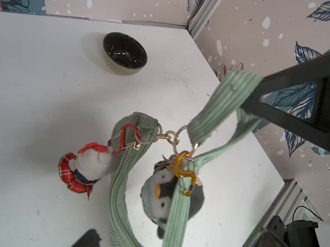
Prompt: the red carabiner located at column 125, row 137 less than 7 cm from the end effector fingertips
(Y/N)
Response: N.

